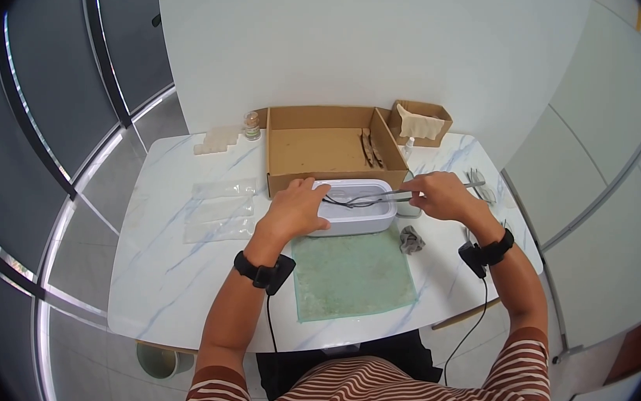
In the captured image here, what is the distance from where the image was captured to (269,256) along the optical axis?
13.11 inches

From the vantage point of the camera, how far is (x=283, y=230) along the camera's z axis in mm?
339

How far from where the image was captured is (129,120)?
1804 mm

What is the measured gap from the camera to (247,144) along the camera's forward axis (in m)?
0.66

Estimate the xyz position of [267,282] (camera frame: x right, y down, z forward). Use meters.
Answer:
(-0.080, 0.124, 0.341)

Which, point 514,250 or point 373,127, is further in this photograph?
point 373,127

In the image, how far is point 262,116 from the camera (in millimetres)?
638

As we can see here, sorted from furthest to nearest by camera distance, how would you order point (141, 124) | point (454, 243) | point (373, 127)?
point (141, 124) → point (373, 127) → point (454, 243)

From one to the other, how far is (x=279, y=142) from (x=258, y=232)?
381 mm

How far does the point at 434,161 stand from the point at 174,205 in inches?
29.75

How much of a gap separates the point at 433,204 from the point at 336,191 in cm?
21.9

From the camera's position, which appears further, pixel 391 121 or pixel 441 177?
pixel 391 121

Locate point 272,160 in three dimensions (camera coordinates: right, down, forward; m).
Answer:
(-0.131, -0.107, 0.631)

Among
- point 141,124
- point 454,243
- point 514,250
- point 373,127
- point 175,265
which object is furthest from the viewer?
point 141,124

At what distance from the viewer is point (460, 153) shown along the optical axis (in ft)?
2.39

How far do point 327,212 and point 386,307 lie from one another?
0.23 meters

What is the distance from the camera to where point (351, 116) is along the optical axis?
0.72 metres

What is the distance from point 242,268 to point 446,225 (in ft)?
1.63

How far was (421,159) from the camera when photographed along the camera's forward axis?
0.69 metres

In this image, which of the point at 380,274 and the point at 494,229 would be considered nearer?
the point at 494,229

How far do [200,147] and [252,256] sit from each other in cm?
44.7

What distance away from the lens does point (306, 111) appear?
2.296 ft

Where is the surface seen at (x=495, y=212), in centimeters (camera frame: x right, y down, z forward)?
(52.7, 4.1, 57.9)
